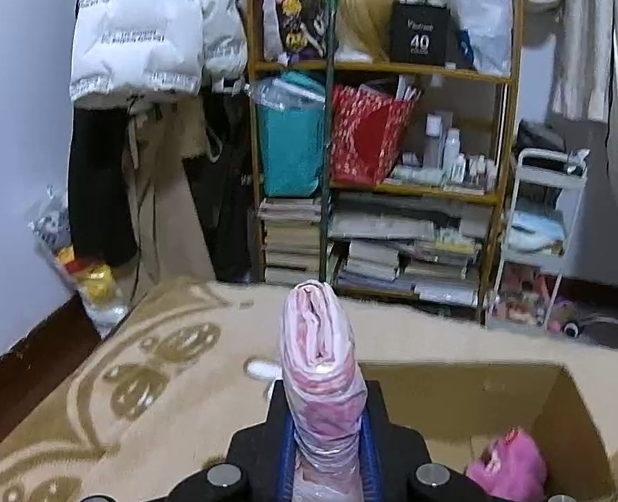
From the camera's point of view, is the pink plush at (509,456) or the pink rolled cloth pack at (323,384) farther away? The pink plush.
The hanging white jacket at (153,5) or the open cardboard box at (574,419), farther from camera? The hanging white jacket.
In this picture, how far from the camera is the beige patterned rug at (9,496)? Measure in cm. 30.8 centimeters.
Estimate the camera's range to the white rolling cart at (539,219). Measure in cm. 106.5 centimeters.
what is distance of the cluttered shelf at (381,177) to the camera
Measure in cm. 112.1 centimeters.
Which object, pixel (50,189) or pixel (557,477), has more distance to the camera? Pixel (50,189).
